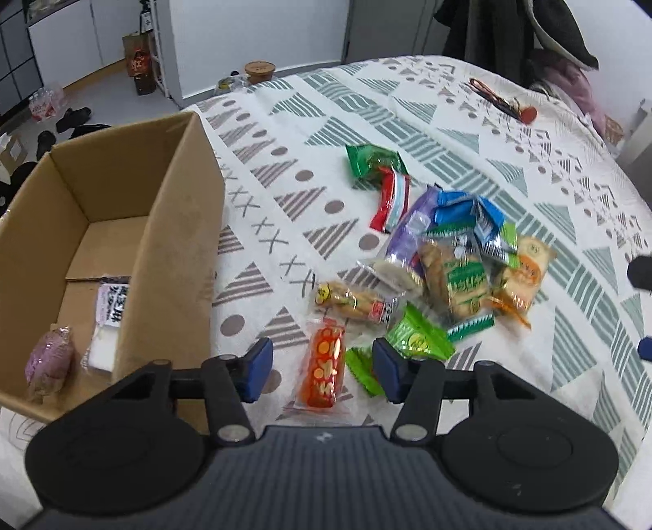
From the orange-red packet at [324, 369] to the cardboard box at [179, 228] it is 11 centimeters.
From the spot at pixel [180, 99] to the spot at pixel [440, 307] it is 139 centimeters.
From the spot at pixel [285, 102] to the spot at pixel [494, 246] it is 31 centimeters.
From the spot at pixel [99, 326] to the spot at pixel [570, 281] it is 39 centimeters.
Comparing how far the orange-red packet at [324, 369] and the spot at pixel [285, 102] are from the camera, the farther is the spot at pixel [285, 102].
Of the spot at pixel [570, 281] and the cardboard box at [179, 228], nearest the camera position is the cardboard box at [179, 228].
